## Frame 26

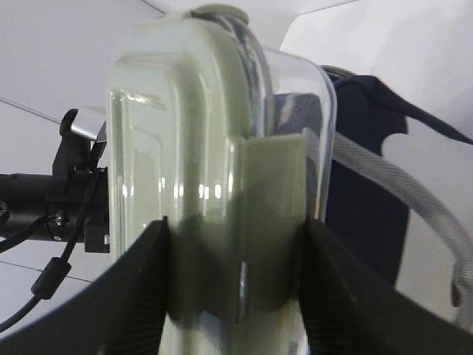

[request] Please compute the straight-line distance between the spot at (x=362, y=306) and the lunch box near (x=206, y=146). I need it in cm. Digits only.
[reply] 5
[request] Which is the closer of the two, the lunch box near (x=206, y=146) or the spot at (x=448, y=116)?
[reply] lunch box near (x=206, y=146)
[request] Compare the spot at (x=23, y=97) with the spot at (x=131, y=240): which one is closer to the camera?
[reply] spot at (x=131, y=240)
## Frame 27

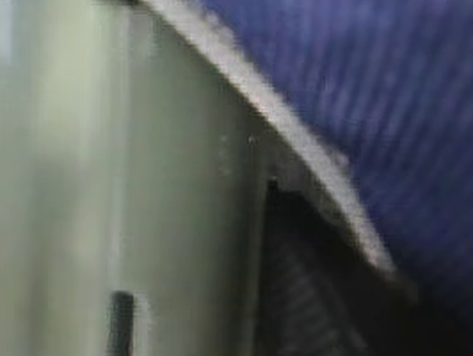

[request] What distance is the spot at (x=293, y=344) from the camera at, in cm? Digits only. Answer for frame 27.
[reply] 10
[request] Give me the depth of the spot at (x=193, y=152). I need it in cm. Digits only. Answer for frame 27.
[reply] 9
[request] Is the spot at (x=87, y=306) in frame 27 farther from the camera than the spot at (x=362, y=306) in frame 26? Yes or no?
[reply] Yes
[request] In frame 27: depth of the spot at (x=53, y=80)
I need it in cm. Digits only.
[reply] 9
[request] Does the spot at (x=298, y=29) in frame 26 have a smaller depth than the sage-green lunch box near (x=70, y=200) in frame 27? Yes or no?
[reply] No
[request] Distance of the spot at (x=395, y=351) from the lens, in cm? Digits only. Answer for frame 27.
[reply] 8
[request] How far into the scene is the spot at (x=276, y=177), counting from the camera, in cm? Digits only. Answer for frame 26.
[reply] 9
